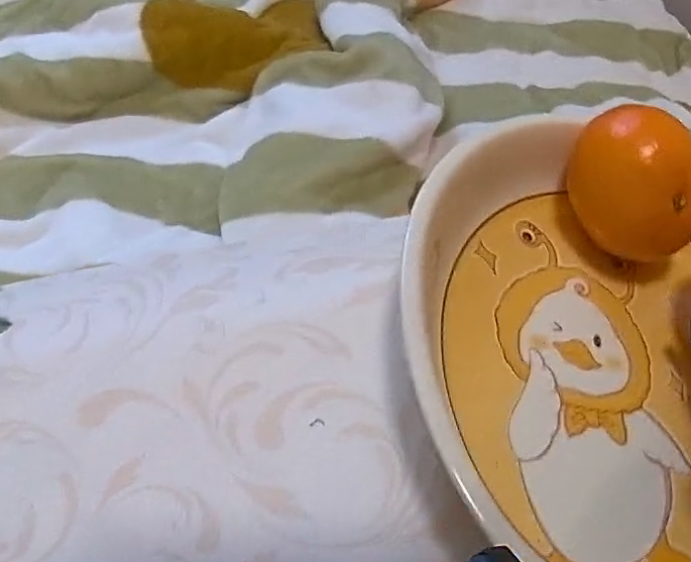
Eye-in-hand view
**Question:** I'd like the distance from the camera to point (202, 503).
**Answer:** 6.4 in

**Question:** which is deeper point (480, 496) or point (550, 307)
**Answer:** Point (550, 307)

**Question:** how about point (441, 526), is it farther than 3 in from the camera
**Answer:** Yes

**Question:** Let me know whether point (209, 520) is farther from the camera than 10 in.
**Answer:** No

**Question:** Guess how far point (262, 210) is from the lens.
**Answer:** 16.3 in

**Question:** Is the camera more than 3.3 in away from point (616, 528)?
**Answer:** Yes

